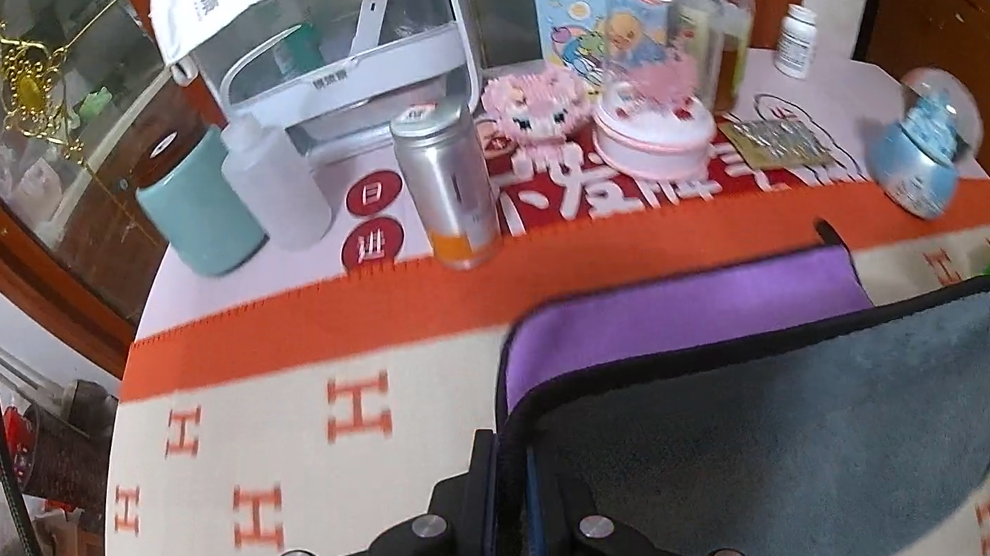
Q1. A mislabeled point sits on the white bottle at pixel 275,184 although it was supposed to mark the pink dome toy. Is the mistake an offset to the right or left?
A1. Left.

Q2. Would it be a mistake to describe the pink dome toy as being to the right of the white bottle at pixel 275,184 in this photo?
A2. No.

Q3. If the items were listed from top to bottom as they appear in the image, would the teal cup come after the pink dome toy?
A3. Yes.

